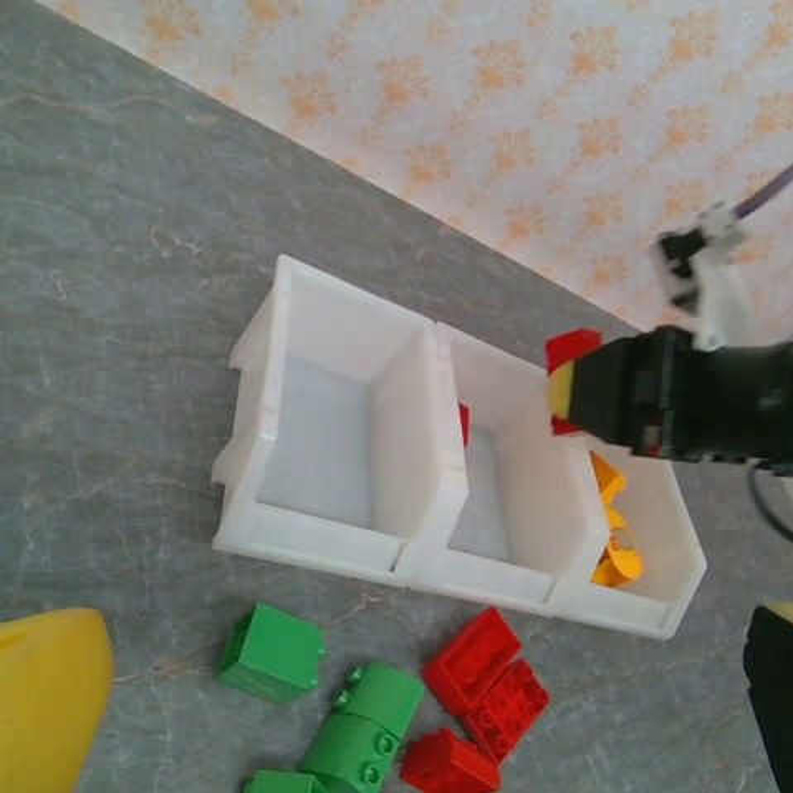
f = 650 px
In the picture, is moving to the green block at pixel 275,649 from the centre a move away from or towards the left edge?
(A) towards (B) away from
(A) towards
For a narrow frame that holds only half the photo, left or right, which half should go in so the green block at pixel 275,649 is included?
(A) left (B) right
(A) left
